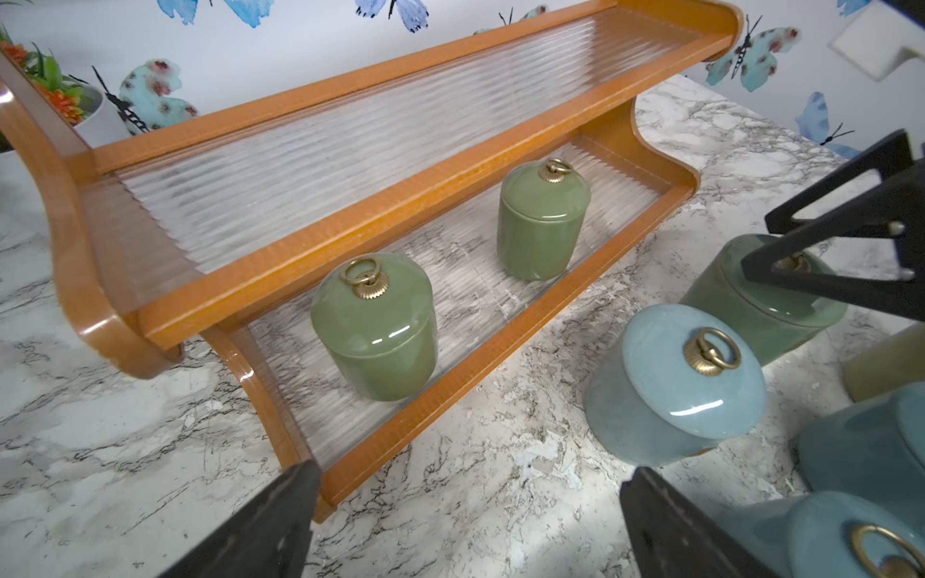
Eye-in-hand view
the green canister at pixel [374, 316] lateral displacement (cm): 5 to the left
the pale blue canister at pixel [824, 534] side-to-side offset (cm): 16 to the right
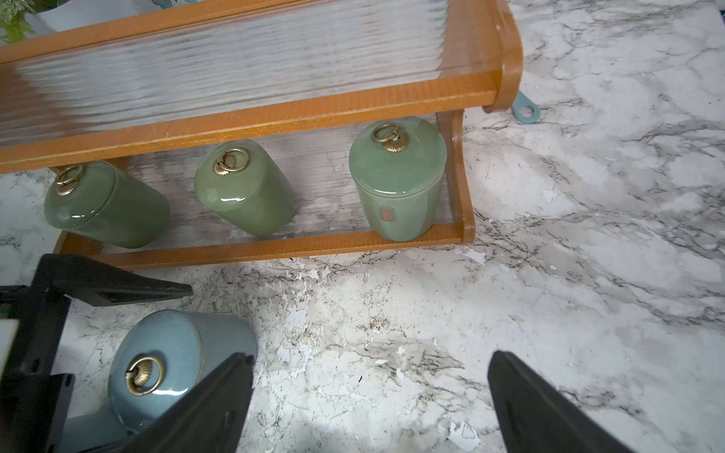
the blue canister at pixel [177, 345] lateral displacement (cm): 14 to the left
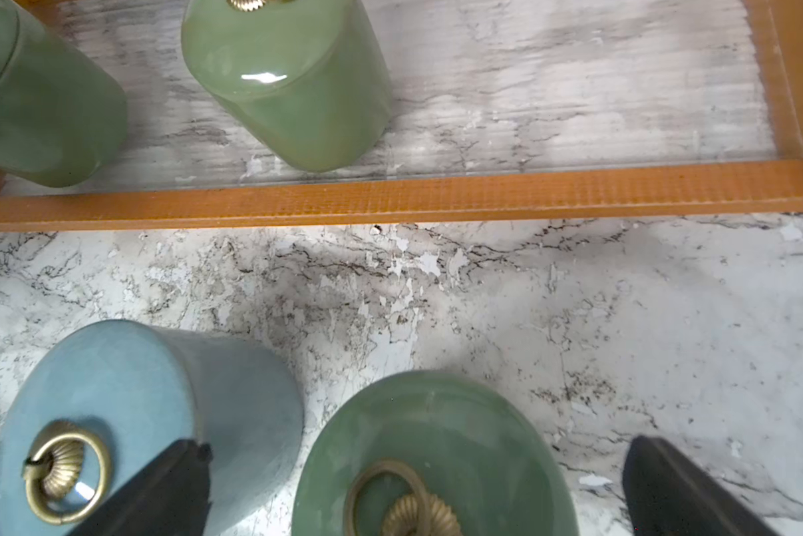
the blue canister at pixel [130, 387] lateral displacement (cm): 9 to the left
